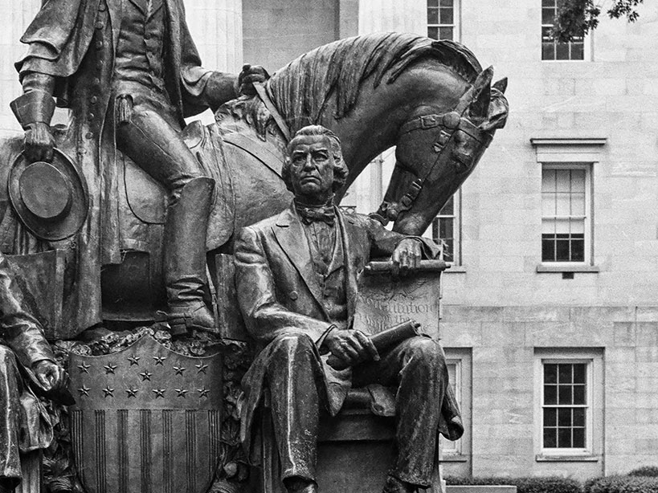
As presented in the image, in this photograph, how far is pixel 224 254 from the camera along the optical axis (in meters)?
12.7

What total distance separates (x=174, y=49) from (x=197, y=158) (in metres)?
0.77

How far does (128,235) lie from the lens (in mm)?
12872

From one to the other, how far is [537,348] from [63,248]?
1617 inches

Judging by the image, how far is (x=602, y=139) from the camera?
53.4 metres

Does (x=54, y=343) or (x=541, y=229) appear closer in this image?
(x=54, y=343)

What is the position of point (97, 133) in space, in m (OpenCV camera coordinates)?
(-1.47, -0.72, 13.05)

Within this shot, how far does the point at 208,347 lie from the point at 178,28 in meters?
2.23

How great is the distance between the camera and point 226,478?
12087 millimetres

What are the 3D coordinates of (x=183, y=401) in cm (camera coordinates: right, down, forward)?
(-86, 92, 1224)

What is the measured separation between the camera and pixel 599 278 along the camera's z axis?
53.5 meters

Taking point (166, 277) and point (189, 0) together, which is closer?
point (166, 277)

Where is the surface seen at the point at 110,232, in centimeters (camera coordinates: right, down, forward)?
(-136, -9, 1282)

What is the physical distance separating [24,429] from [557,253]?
142ft

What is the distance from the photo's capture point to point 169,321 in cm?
1269

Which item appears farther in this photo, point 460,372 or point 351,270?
point 460,372

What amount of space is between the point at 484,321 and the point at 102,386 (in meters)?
41.3

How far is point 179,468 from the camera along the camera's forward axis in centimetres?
1216

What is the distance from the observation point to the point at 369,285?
1245 cm

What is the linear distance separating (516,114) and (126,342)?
41.7 m

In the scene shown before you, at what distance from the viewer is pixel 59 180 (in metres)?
12.8
